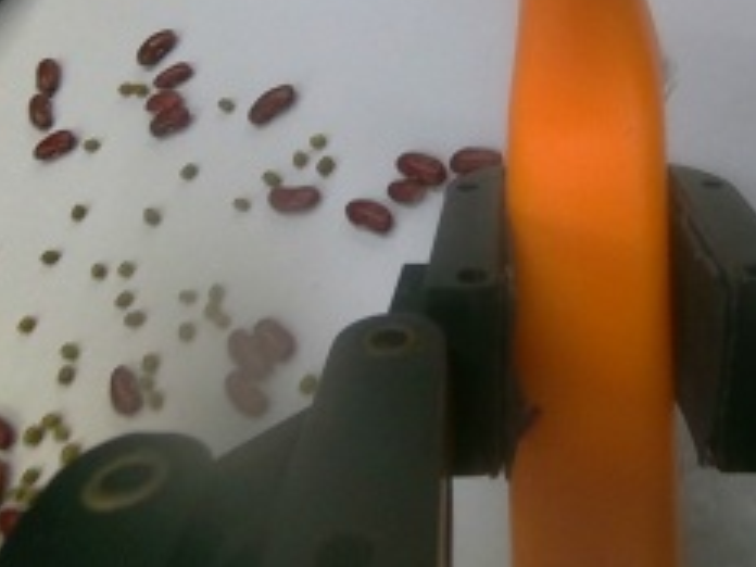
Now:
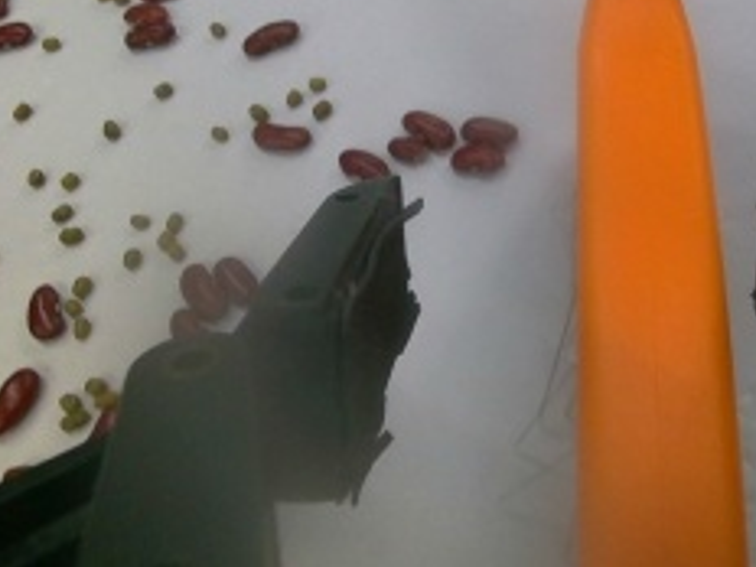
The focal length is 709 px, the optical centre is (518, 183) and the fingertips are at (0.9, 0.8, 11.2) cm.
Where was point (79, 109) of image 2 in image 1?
[123, 201]
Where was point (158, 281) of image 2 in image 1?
[209, 349]
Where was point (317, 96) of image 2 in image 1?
[319, 153]
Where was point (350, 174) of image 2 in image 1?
[357, 224]
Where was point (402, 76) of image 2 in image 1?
[391, 121]
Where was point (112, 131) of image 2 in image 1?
[152, 217]
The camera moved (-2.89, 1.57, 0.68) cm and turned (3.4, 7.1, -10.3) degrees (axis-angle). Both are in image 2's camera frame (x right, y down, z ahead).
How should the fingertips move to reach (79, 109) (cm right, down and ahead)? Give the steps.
In image 1: (123, 201)
Lens distortion: small
With the camera's turn undone = (123, 201) rotated by (-3.4, -7.1, 10.3) degrees = (-1, 161)
Disparity in x = -1 - 79 = -80 px
Pixels from centre = -1 - 518 = -519 px
Depth = (focal length × move right - pixels from centre × move ahead) / disparity = (709 × (-2.89) - (-519) × 0.68) / (-80) = (-2049.01 - (-352.92)) / (-80) = -1696.09 / (-80) = 21.2 cm
Right of the camera = (x - centre x) × depth / focal length = (79 - 518) × 21.2 / 709 = -13.1 cm
Down from the camera = (y - centre y) × depth / focal length = (109 - 183) × 21.2 / 709 = -2.2 cm
From the fingertips = (right, down, depth) - fingertips = (-13.1, -2.2, 21.2) - (0.9, 0.8, 11.2) = (-14.0, -3.0, 10.0) cm
Between the fingers? no
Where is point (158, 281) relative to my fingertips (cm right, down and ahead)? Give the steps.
In image 1: (209, 349)
Lens distortion: small
With the camera's turn undone = (209, 349) rotated by (-3.4, -7.1, 10.3) degrees = (61, 335)
Disparity in x = 61 - 158 = -97 px
Pixels from centre = 61 - 518 = -457 px
Depth = (focal length × move right - pixels from centre × move ahead) / disparity = (709 × (-2.89) - (-457) × 0.68) / (-97) = (-2049.01 - (-310.76)) / (-97) = -1738.25 / (-97) = 17.9 cm
Right of the camera = (x - centre x) × depth / focal length = (158 - 518) × 17.9 / 709 = -9.1 cm
Down from the camera = (y - centre y) × depth / focal length = (281 - 183) × 17.9 / 709 = 2.5 cm
From the fingertips = (right, down, depth) - fingertips = (-9.1, 2.5, 17.9) - (0.9, 0.8, 11.2) = (-10.0, 1.7, 6.7) cm
Between the fingers? no
